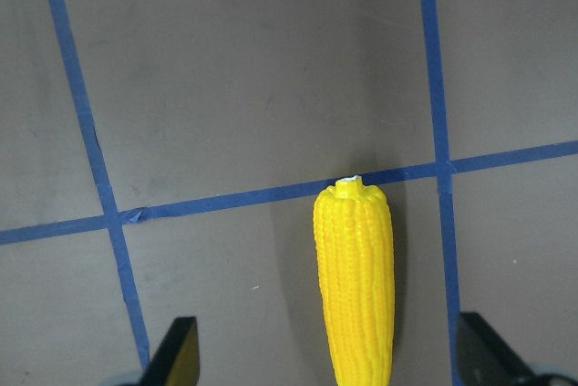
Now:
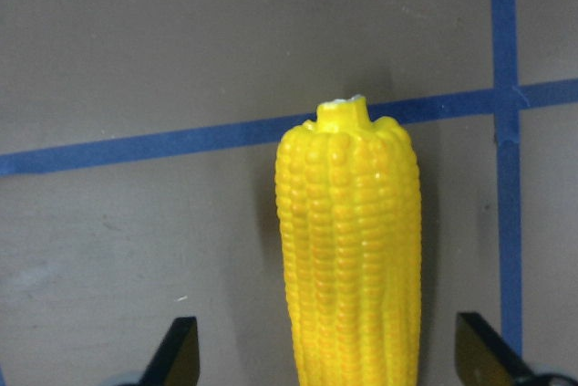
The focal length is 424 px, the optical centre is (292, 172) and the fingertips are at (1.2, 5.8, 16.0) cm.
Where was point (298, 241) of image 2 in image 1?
[327, 254]
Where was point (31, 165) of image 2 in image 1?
[170, 212]
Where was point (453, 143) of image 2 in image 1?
[413, 194]
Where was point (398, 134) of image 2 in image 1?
[379, 197]
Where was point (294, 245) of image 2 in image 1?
[325, 256]
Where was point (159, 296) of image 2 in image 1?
[241, 286]
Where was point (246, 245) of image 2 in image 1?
[293, 255]
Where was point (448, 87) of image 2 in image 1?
[409, 162]
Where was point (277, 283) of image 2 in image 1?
[312, 277]
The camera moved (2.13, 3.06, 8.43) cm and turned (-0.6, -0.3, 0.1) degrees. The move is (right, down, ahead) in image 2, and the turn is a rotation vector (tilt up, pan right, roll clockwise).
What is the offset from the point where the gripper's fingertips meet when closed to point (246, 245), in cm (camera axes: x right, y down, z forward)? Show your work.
In image 1: (293, 255)
Lens distortion: small
Corrected for the turn = (293, 255) rotated by (0.6, 0.3, -0.1) degrees = (295, 250)
Shift in x = 295 − 246 = 49 px
Pixels from centre = 295 − 292 = 3 px
Depth = (focal length × move right − pixels from centre × move ahead) ÷ shift = (424 × 2.13 − 3 × 8.43) ÷ 49 = (903.12 − 25.29) ÷ 49 = 877.83 ÷ 49 = 17.9 cm
Right of the camera = (x − centre x) × depth ÷ focal length = (246 − 292) × 17.9 ÷ 424 = -1.9 cm
Down from the camera = (y − centre y) × depth ÷ focal length = (245 − 172) × 17.9 ÷ 424 = 3.1 cm
Offset = (right, down, depth) − fingertips = (-1.9, 3.1, 17.9) − (1.2, 5.8, 16.0) = (-3.1, -2.7, 1.9) cm
Between the fingers? no
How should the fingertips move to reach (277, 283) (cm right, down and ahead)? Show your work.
In image 1: (312, 277)
Lens distortion: small
Corrected for the turn = (312, 277) rotated by (0.6, 0.3, -0.1) degrees = (314, 272)
Shift in x = 314 − 277 = 37 px
Pixels from centre = 314 − 292 = 22 px
Depth = (focal length × move right − pixels from centre × move ahead) ÷ shift = (424 × 2.13 − 22 × 8.43) ÷ 37 = (903.12 − 185.46) ÷ 37 = 717.66 ÷ 37 = 19.4 cm
Right of the camera = (x − centre x) × depth ÷ focal length = (277 − 292) × 19.4 ÷ 424 = -0.7 cm
Down from the camera = (y − centre y) × depth ÷ focal length = (283 − 172) × 19.4 ÷ 424 = 5.1 cm
Offset = (right, down, depth) − fingertips = (-0.7, 5.1, 19.4) − (1.2, 5.8, 16.0) = (-1.9, -0.7, 3.4) cm
Between the fingers? no
